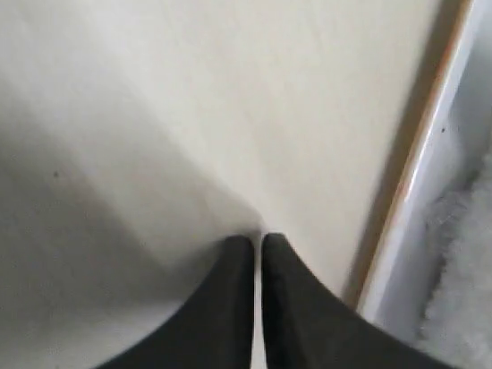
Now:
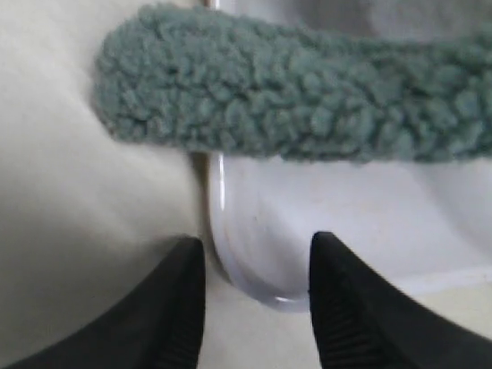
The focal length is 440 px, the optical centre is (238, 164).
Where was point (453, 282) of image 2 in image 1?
out of view
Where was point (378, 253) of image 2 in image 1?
out of view
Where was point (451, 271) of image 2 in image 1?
out of view
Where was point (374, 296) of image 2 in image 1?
on the gripper
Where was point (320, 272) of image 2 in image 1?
on the gripper
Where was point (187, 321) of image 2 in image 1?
on the gripper
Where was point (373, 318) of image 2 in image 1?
on the gripper
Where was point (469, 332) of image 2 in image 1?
on the gripper
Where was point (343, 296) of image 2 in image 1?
on the gripper
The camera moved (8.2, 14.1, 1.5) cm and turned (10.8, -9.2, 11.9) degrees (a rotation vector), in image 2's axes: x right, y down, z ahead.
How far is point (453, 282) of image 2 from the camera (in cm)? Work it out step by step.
Same point in image 1: out of view, so can't triangulate
Estimated depth ≈ 17.1 cm
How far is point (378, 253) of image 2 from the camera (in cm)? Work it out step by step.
Same point in image 1: out of view, so can't triangulate
Estimated depth ≈ 15.5 cm
